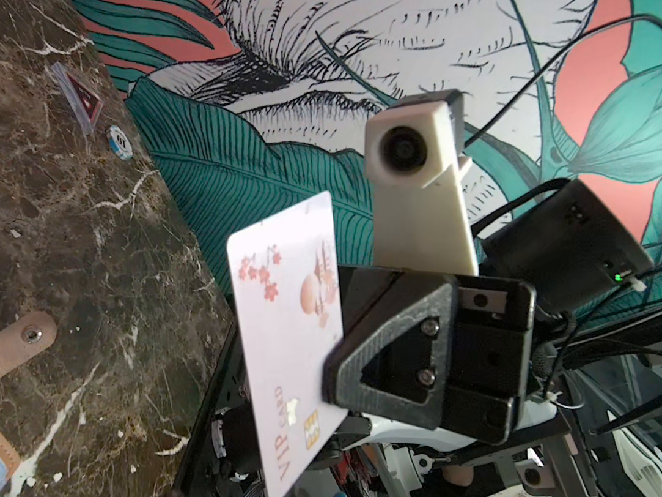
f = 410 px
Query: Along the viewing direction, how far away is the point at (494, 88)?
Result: Somewhere near 63.6 cm.
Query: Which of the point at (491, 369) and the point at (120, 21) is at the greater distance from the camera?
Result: The point at (120, 21), I'd say.
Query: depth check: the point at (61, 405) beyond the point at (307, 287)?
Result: yes
